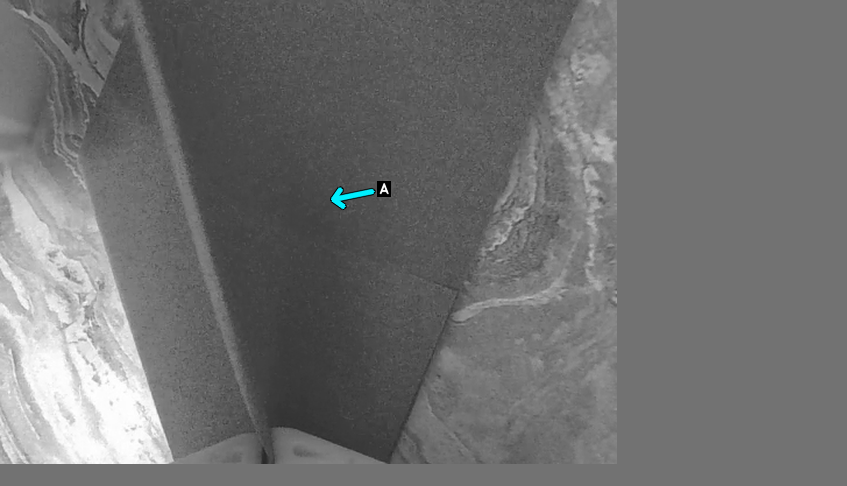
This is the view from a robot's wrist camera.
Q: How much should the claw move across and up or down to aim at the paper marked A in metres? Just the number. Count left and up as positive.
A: [-0.013, +0.047]
